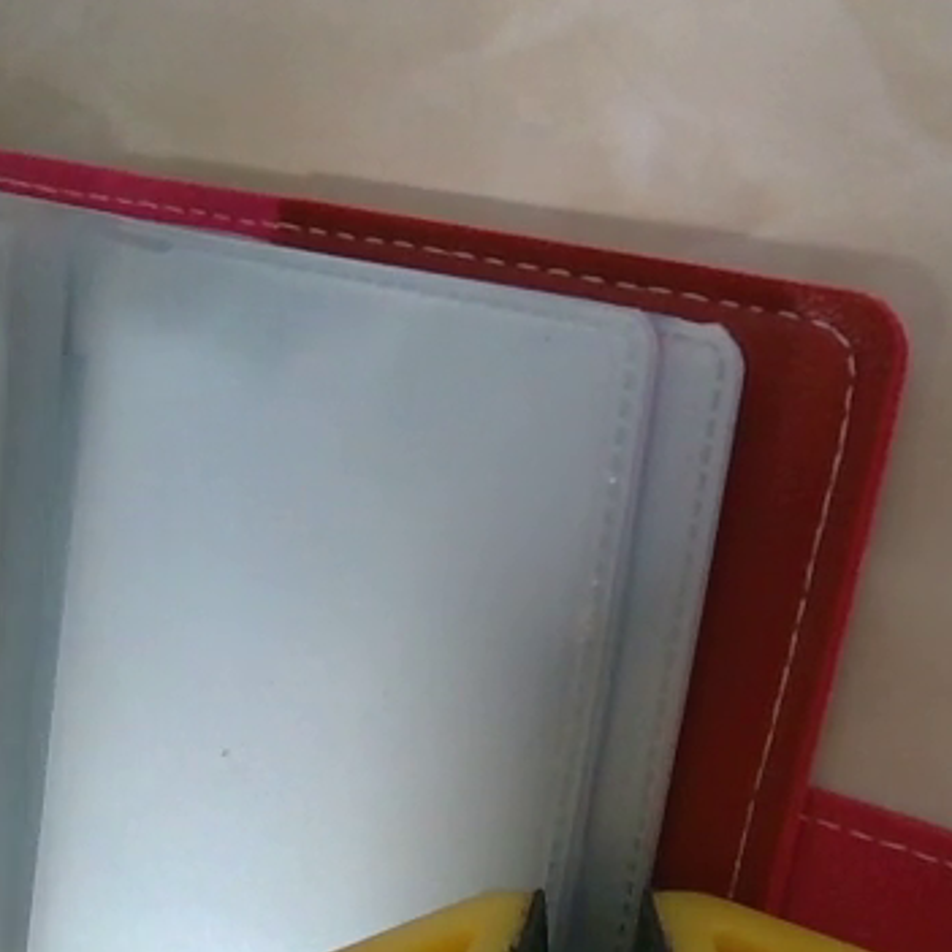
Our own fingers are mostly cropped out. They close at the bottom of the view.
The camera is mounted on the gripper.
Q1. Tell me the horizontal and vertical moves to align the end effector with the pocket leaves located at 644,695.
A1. Right 0.4 centimetres, up 2.2 centimetres

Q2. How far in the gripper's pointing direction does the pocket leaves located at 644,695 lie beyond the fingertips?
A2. 0.6 centimetres

